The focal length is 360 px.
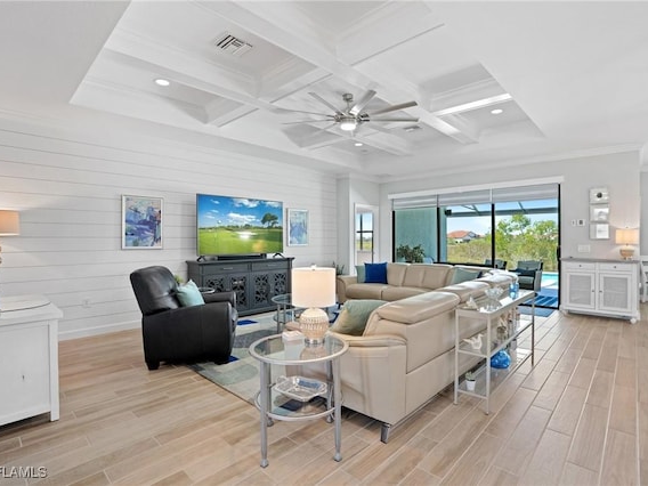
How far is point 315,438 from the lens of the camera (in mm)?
2326

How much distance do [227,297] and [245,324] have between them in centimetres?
105

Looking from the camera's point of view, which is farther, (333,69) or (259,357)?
(333,69)

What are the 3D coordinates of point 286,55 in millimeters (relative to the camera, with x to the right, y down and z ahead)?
(-357, -1822, 3472)

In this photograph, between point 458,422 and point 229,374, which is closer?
point 458,422

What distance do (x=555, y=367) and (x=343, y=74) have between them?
139 inches

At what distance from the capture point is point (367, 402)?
238 centimetres

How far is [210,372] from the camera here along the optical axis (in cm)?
346

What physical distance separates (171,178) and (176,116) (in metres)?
1.07

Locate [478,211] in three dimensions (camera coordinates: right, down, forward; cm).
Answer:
(322, -65, 734)

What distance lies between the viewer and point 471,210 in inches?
293

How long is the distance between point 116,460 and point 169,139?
4.36 m

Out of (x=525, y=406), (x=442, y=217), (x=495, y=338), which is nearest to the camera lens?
(x=525, y=406)

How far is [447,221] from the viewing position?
7860 millimetres

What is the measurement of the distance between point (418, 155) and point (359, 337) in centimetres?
487

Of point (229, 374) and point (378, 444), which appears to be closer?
point (378, 444)

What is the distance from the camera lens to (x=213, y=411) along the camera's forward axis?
2720mm

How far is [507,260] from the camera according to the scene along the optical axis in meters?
7.09

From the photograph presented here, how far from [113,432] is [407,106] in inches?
147

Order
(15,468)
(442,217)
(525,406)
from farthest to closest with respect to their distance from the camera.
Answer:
(442,217), (525,406), (15,468)

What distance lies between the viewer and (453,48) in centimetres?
328

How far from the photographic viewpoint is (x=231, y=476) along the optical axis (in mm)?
1975

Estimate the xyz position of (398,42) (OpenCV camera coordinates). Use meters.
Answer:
(0.58, -1.55, 2.75)
